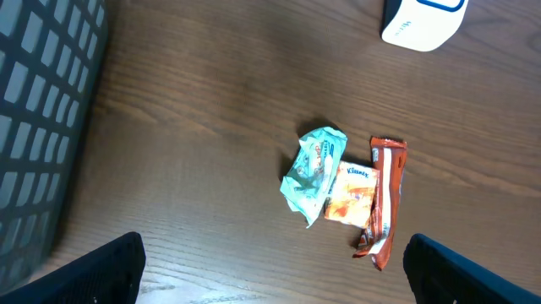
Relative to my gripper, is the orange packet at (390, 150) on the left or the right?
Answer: right
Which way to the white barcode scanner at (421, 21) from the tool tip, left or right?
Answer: right
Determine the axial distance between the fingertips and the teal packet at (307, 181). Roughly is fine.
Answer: 197mm
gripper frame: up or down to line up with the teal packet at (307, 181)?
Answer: down
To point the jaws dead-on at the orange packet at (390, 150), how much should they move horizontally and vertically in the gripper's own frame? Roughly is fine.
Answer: right 153mm and down 83mm
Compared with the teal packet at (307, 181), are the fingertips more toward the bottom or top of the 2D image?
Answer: bottom
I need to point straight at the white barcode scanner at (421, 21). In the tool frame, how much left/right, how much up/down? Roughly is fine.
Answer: right 188mm and up 70mm
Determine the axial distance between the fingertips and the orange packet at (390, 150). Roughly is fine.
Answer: 252mm
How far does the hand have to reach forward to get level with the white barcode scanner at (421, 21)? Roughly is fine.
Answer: 312mm
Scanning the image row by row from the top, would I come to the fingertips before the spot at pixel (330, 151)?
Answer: no
